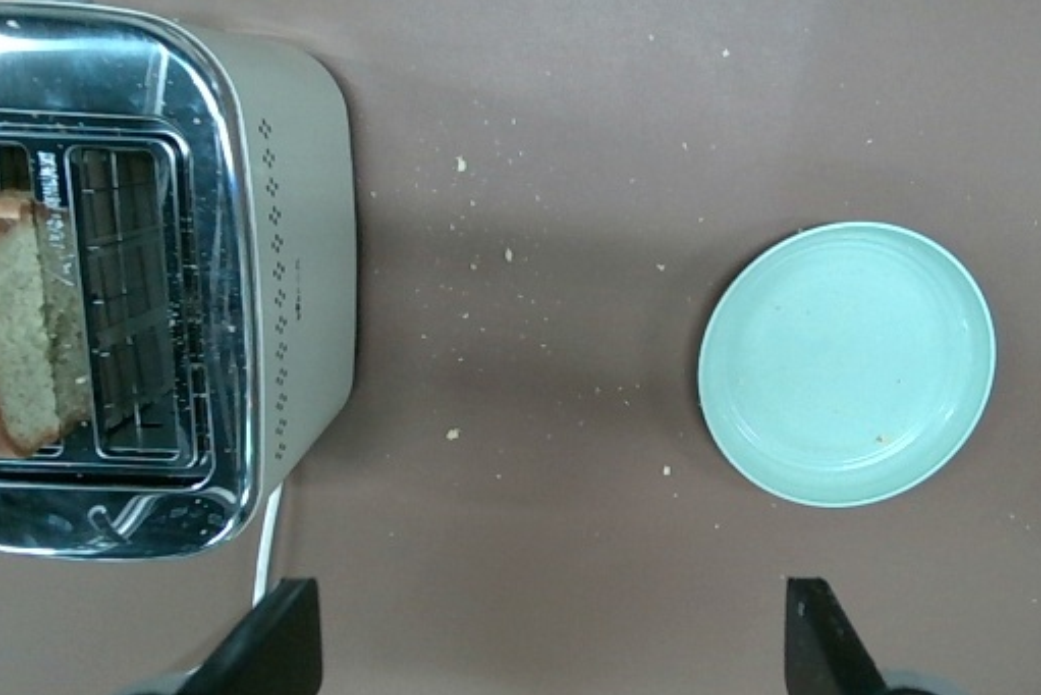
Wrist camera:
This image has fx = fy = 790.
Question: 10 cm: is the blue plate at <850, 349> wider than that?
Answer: yes

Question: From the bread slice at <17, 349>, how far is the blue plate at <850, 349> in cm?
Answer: 46

